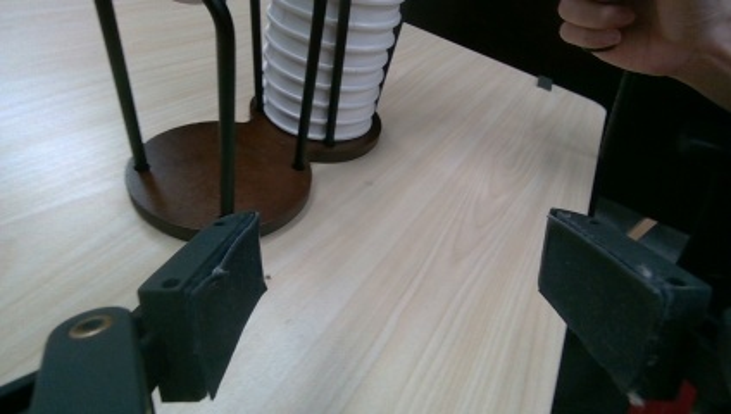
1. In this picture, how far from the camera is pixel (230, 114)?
15.4 cm
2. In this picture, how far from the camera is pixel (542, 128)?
41.1 cm
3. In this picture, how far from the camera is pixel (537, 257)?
25.4 cm
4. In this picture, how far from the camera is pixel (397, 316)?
19.6 cm
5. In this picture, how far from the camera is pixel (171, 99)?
29.4 cm
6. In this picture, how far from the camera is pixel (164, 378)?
6.7 cm
